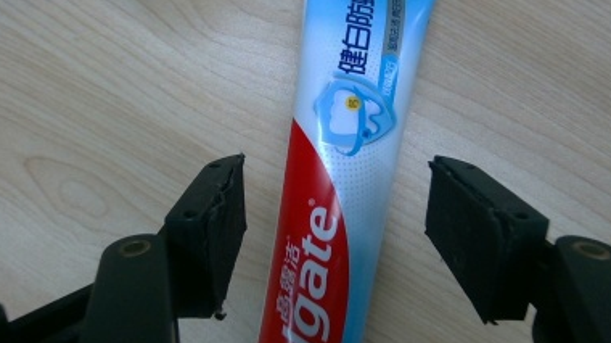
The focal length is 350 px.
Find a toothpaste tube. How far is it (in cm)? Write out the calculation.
Position in the image: (367, 4)
Opposite edges: (287, 150), (394, 164)
Apparent size = sqrt((394 - 287)^2 + (164 - 150)^2) = 108 px
True size: about 4.1 cm
Depth = focal length * true size / apparent size = 350 * 4.1 / 108 = 13.3 cm
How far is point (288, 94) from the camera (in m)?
0.154
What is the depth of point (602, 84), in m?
0.149
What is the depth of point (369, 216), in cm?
12.6
